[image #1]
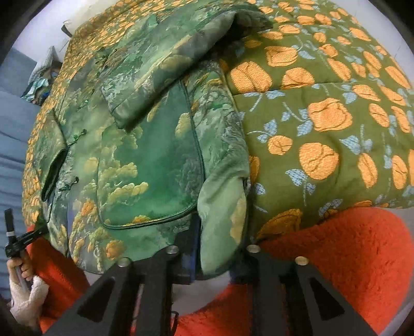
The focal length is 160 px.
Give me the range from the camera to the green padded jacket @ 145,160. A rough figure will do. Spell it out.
six inches
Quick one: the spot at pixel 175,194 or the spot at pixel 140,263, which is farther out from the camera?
the spot at pixel 175,194
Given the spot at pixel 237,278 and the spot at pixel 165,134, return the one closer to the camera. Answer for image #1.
the spot at pixel 237,278
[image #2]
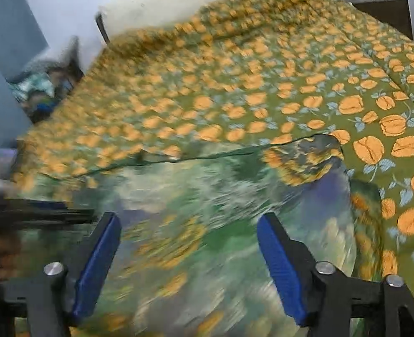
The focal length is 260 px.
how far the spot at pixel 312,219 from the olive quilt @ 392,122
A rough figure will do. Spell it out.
eleven inches
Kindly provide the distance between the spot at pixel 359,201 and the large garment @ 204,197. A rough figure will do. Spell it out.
six inches
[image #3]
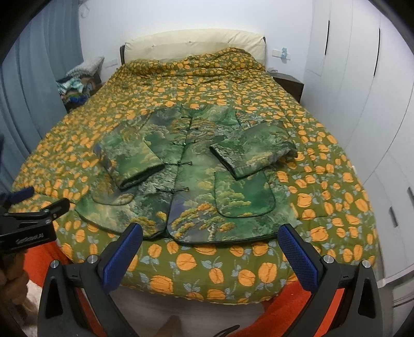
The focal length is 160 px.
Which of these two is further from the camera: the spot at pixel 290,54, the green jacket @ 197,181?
the spot at pixel 290,54
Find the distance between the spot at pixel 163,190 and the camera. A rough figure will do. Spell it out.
sixteen inches
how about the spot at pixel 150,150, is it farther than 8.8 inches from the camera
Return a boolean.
true
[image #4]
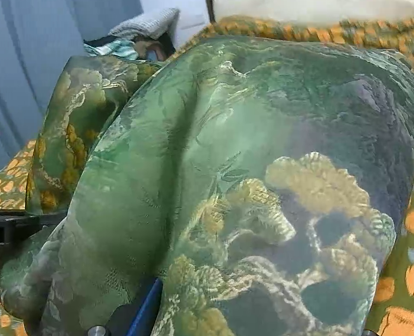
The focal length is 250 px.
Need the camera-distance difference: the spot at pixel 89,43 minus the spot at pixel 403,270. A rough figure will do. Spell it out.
fifty-nine inches
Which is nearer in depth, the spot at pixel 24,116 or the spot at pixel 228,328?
the spot at pixel 228,328
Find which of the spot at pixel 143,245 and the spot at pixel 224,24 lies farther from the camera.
the spot at pixel 224,24
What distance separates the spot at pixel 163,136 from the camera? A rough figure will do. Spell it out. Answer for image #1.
six inches
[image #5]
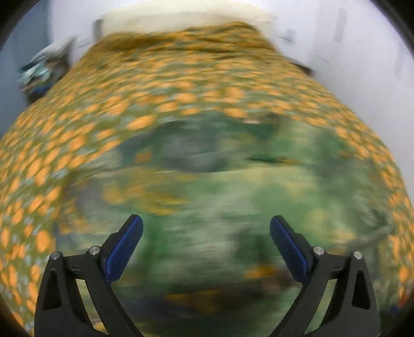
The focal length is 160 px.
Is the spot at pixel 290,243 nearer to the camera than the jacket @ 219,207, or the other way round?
the spot at pixel 290,243
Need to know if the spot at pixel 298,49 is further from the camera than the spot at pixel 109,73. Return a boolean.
true
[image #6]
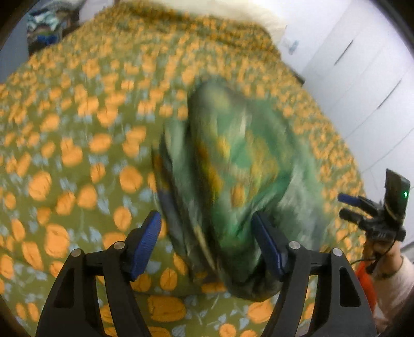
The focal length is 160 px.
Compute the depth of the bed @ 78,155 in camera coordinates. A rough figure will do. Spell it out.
eight inches
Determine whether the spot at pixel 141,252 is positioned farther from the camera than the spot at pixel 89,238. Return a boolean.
false
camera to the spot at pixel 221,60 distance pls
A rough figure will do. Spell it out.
twenty-five inches
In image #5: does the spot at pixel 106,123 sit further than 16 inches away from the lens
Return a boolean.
false
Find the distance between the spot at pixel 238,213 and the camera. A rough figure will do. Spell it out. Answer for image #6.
five inches
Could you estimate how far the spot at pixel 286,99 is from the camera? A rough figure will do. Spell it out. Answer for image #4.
four inches
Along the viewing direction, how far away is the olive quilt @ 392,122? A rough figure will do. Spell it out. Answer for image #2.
thirteen inches
